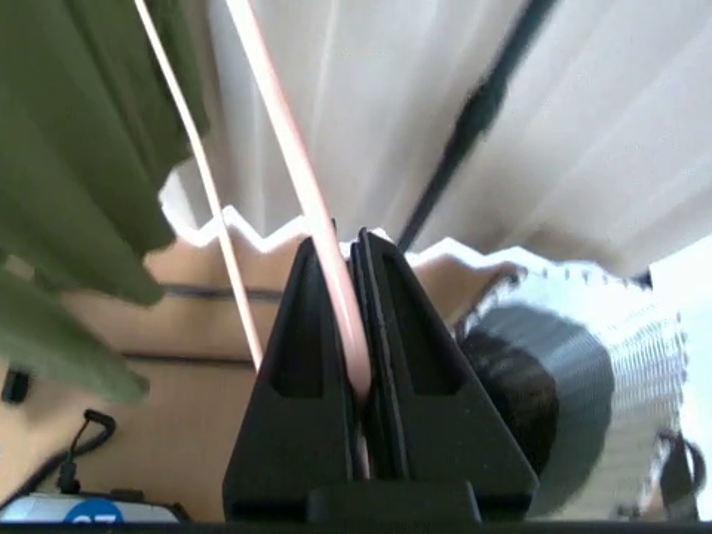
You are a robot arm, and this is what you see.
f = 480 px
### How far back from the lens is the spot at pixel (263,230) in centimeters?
110.4 cm

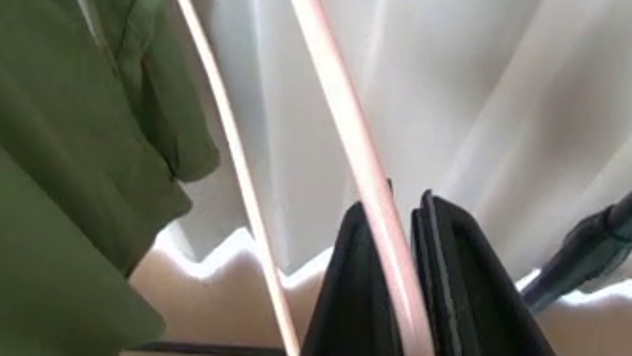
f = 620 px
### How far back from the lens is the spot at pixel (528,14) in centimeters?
53.7 cm

